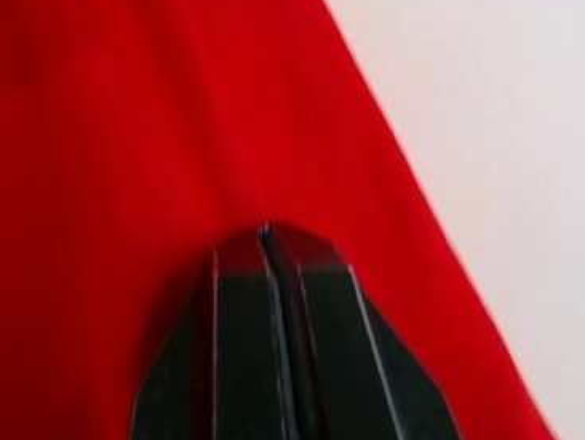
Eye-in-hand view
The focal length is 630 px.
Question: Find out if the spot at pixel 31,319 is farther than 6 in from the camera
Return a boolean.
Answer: false

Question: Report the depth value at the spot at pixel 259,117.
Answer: Around 4.2 in.

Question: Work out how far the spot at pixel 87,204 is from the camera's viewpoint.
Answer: Its depth is about 3.5 in.

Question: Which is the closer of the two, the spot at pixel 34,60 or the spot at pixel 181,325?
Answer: The spot at pixel 181,325 is closer.

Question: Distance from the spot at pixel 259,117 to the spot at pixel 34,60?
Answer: Close to 1.5 in.

